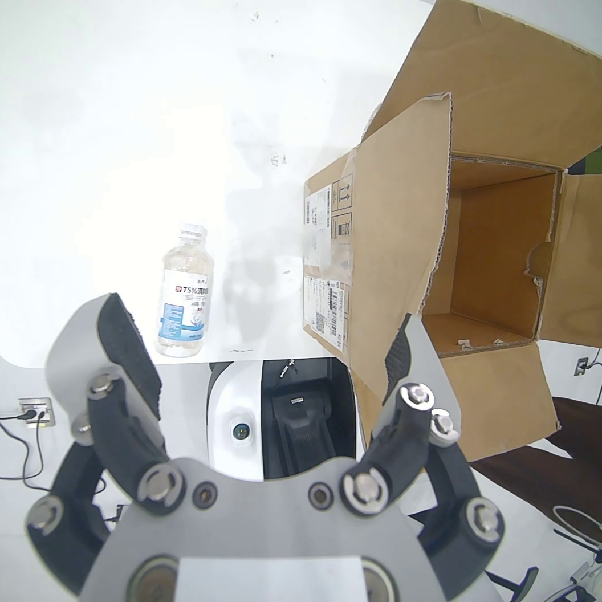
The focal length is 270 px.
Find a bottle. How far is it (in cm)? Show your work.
Position in the image: (186, 290)
Endpoints: (179, 357), (192, 224)
Size in the image = √((192 − 179)² + (357 − 224)²) = 134 px
Real size ≈ 18.0 cm
Distance from the camera = focal length × real size / size in the image = 270 × 18.0 / 134 = 36.3 cm
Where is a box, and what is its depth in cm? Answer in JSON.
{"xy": [480, 257], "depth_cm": 44.3}
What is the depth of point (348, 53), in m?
0.389
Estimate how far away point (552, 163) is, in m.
0.308
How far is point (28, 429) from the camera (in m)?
0.961
